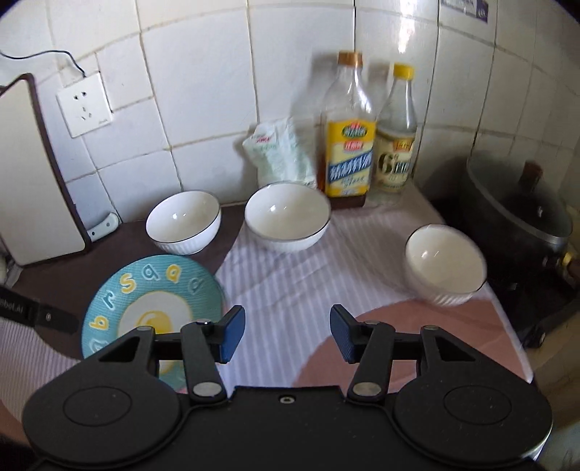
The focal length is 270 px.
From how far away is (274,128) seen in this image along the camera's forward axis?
38.2 cm

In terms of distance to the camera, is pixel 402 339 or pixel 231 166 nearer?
pixel 402 339

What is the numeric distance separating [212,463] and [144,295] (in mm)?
353

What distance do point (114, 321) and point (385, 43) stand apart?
21.64 inches

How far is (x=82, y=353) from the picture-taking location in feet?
0.929

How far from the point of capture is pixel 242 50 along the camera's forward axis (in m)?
0.290

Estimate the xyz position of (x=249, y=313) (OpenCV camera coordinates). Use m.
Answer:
(-0.048, 0.077, 0.330)

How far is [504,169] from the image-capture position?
1.317 feet

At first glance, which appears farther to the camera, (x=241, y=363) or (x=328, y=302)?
(x=328, y=302)

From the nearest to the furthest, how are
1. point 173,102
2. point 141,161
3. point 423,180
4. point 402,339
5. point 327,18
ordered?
point 402,339
point 327,18
point 173,102
point 141,161
point 423,180

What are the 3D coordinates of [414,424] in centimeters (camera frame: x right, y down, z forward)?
(2.6, 3.5, 4.3)

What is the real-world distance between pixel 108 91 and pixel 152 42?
0.097 metres

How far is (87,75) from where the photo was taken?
249mm

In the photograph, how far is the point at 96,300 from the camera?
0.962ft

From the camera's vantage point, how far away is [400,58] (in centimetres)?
31.8

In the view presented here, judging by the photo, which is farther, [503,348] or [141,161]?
[141,161]

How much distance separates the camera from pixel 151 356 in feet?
0.234

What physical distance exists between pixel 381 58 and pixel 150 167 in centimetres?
40.6

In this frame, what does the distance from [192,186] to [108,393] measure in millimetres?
436

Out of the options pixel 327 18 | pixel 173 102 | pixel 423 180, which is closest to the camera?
pixel 327 18

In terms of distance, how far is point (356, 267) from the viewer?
371 mm

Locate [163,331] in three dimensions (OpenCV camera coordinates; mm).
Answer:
(-154, 100, 304)

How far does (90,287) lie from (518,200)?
78.3 centimetres
